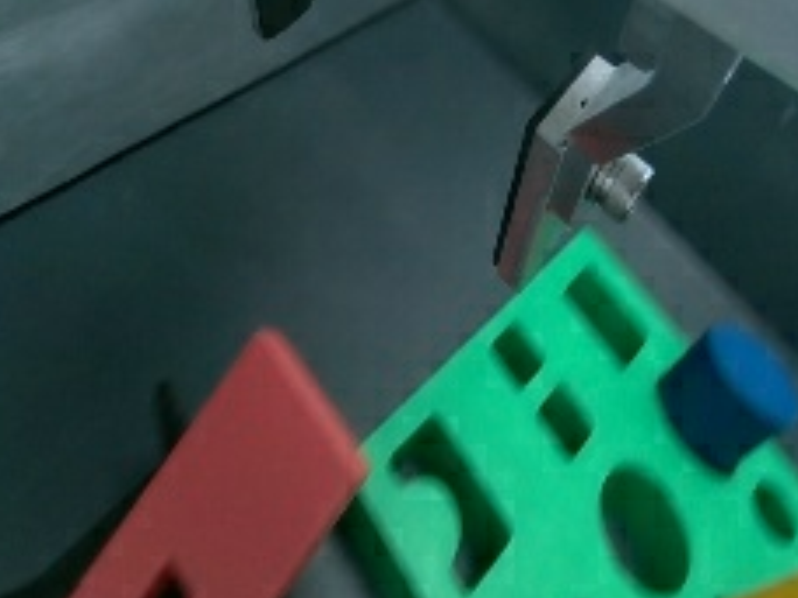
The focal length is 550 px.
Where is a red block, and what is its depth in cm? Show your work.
Position in the image: (267, 466)
Opposite edges: (143, 493), (284, 591)
Size in the image = √((284 - 143)² + (591 - 493)²) = 172 px
Actual size ≈ 6.9 cm
Distance = focal length × actual size / size in the image = 550 × 6.9 / 172 = 22.1 cm
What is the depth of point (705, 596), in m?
0.285
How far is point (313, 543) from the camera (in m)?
0.210
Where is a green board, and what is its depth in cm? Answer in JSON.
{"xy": [537, 501], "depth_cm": 29.0}
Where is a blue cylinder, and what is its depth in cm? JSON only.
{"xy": [729, 393], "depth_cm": 29.5}
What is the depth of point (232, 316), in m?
0.360
